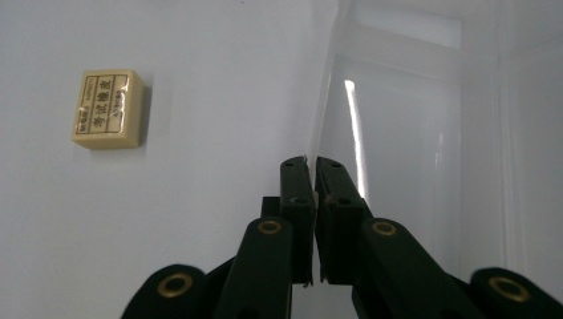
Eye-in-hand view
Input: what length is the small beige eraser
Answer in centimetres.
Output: 3.4 centimeters
